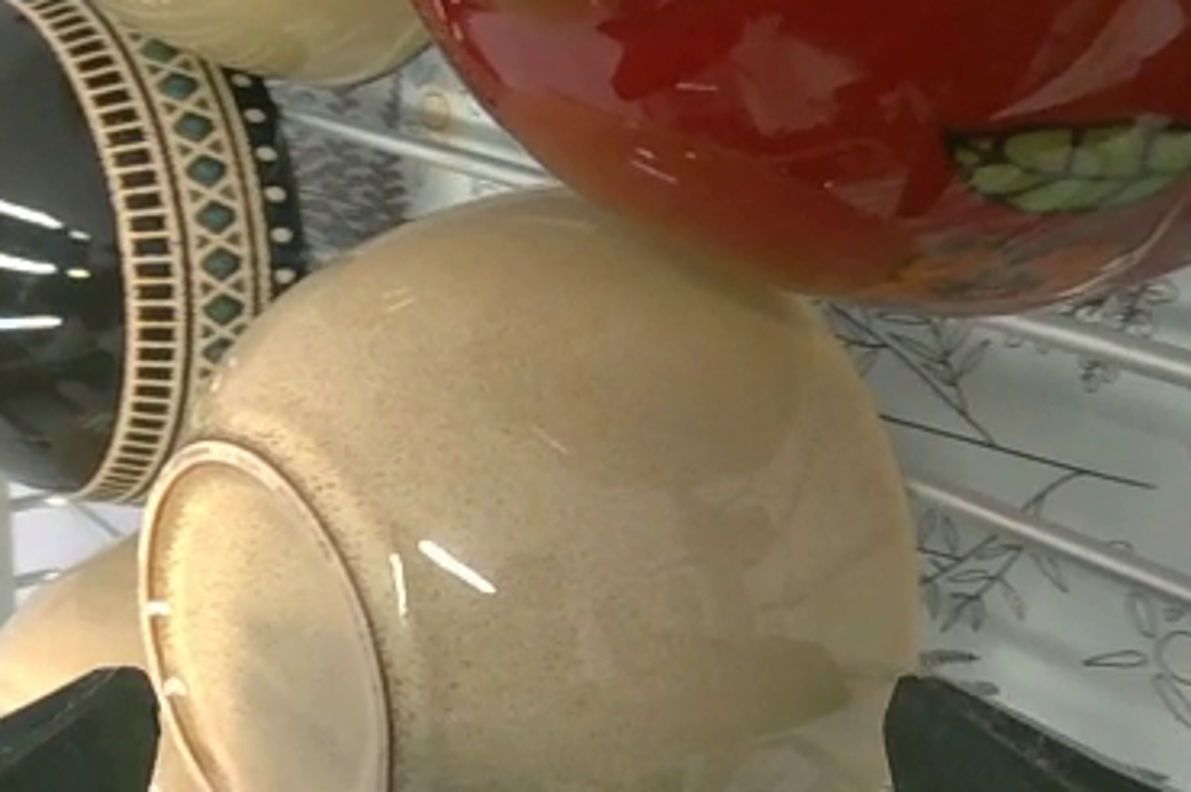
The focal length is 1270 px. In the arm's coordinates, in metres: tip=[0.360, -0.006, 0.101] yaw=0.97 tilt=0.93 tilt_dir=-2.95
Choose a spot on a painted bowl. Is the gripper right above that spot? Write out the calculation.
Painted bowl: at (532, 542)
Going straight down, the gripper lands at: (519, 705)
Error right in the image: about 0.006 m
Error up in the image: about 0.021 m
Image right, in the arm's axes = (cos(yaw), sin(yaw)) = (cos(0.97), sin(0.97)) = (0.565, 0.825)
Image up, in the arm's axes = (-sin(yaw), cos(yaw)) = (-0.825, 0.565)
Move = error right * image right + error up * image up = 0.006 * (0.565, 0.825) + 0.021 * (-0.825, 0.565) = (-0.014, 0.017) m
Target = tip + move = (0.360, -0.006) + (-0.014, 0.017) = (0.346, 0.011) m
Distance to move = sqrt((-0.014)^2 + 0.017^2) = 0.022 m
Lined up (within 0.02 m)? 0.022 >= 0.02, so no
